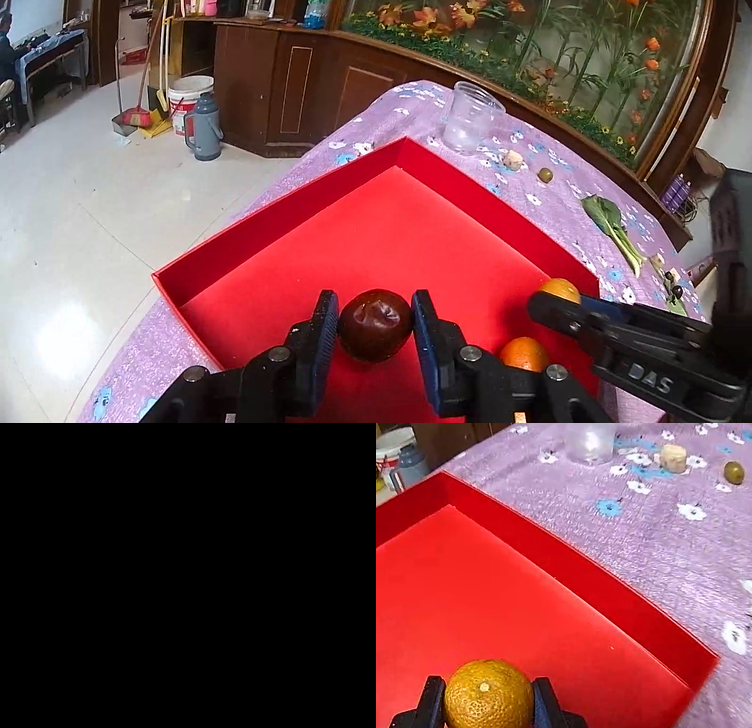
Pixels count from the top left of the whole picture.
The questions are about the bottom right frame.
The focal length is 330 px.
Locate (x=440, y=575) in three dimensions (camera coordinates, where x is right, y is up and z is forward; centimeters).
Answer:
(-8.2, 0.0, 20.4)

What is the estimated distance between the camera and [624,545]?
0.237 metres

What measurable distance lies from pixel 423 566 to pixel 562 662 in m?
0.118

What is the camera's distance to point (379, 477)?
1.740m

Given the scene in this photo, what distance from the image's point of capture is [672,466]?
0.311 m

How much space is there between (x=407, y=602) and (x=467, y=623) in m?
0.045

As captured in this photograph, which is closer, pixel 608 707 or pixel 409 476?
pixel 608 707

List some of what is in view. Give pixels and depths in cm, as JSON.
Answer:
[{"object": "pale chunk", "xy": [673, 456], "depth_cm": 30.5}, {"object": "small green fruit", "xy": [734, 471], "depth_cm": 30.1}, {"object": "orange", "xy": [487, 712], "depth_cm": 9.4}]

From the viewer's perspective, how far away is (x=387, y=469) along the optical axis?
1.519 metres

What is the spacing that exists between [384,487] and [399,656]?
2011 mm

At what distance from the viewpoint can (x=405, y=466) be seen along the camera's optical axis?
4.493 ft

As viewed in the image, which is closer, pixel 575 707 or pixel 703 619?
pixel 575 707

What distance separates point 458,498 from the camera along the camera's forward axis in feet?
0.783

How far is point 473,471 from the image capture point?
1.016ft

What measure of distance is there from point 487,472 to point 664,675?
24.8cm

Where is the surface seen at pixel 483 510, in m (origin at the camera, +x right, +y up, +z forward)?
(-0.055, 0.047, 0.222)

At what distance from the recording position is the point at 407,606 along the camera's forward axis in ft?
0.612

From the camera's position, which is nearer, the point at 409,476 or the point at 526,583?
the point at 526,583
